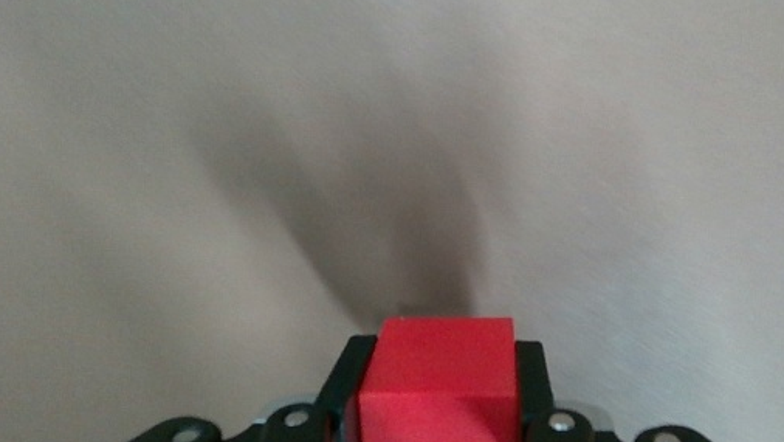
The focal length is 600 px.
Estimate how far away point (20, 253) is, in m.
0.18
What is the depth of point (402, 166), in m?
0.18
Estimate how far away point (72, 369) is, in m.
0.19
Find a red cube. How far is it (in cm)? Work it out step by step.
Location: (440, 382)
Edges: (361, 420), (518, 420)
Apparent span = 518 − 361 = 157 px
True span ≈ 3.4 cm
Distance = focal length × true span ÷ apparent span = 600 × 3.4 ÷ 157 = 13.0 cm
